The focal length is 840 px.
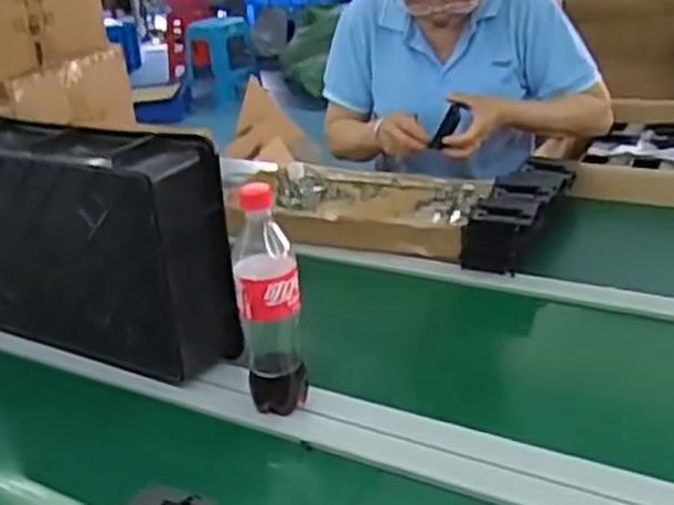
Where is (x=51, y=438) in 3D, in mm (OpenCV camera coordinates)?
(-390, 254, 1133)

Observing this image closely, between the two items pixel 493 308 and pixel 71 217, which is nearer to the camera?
pixel 71 217

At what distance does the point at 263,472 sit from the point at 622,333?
2.456 feet

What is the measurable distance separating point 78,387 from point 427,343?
754 mm

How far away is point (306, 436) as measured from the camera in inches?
34.37

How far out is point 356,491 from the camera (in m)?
0.807

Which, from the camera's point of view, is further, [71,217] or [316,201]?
[316,201]

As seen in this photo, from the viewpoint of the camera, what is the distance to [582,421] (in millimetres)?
1486

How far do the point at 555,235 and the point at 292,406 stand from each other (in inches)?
28.15

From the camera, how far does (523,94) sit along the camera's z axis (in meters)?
1.559

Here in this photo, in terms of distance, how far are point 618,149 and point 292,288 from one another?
1001 mm

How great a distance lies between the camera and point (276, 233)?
0.828 meters

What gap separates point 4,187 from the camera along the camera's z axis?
99.2 centimetres

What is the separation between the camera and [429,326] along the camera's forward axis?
1.656m

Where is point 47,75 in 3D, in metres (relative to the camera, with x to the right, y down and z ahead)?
(-0.883, -0.541, 2.535)

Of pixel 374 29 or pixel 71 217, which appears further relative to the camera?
pixel 374 29

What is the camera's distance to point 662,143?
64.04 inches

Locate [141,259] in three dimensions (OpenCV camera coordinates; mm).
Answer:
(-208, 8, 888)

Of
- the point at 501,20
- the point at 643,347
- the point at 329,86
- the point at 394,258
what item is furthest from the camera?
the point at 329,86

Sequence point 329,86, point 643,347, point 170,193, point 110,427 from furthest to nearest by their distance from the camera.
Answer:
point 329,86, point 643,347, point 110,427, point 170,193

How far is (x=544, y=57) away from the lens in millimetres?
1550

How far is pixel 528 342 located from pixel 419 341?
21.5 centimetres

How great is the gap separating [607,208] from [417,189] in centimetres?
31.5
